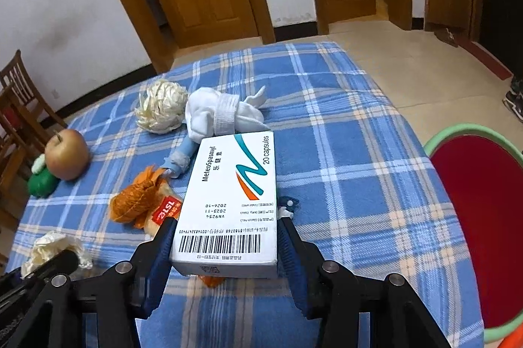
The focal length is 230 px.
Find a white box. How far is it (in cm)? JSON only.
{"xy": [225, 235], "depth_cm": 10.2}
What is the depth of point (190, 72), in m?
0.345
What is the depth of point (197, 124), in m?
0.205
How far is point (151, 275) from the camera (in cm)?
7.4
